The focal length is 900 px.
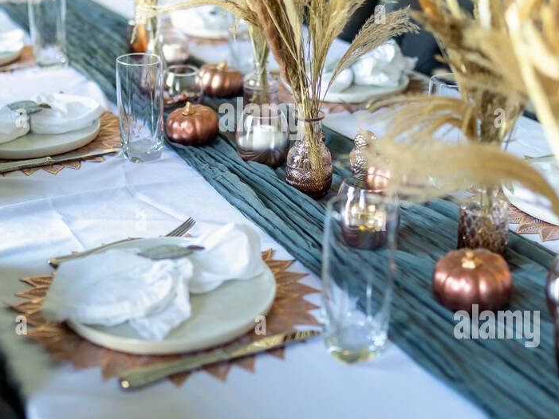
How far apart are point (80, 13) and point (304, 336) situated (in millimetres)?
1782

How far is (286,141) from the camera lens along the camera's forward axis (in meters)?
1.55

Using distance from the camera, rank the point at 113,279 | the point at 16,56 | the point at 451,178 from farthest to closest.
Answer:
the point at 16,56, the point at 113,279, the point at 451,178

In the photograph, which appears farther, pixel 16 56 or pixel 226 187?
pixel 16 56

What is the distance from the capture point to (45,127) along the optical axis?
1.62 meters

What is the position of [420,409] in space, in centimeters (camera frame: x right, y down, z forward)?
(14, 21, 94)

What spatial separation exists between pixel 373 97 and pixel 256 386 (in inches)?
38.6

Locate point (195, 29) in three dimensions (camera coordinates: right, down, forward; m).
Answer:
(-0.22, -0.47, 2.32)

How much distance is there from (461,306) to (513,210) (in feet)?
1.13

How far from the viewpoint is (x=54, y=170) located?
60.3 inches

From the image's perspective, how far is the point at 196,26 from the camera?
7.64ft

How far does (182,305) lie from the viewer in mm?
1047

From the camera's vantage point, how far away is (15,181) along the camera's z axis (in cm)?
148

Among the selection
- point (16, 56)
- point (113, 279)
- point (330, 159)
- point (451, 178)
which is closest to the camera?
point (451, 178)

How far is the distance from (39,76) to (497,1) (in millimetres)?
1239

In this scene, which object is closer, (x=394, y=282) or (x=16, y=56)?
(x=394, y=282)

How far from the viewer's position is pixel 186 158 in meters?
1.60

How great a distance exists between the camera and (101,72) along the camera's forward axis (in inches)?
79.9

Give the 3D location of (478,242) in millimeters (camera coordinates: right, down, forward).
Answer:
(268, 44, 1220)

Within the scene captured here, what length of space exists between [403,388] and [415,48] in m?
1.61

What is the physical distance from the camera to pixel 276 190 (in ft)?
4.75

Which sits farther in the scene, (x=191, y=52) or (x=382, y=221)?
(x=191, y=52)

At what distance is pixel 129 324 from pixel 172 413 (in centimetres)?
14
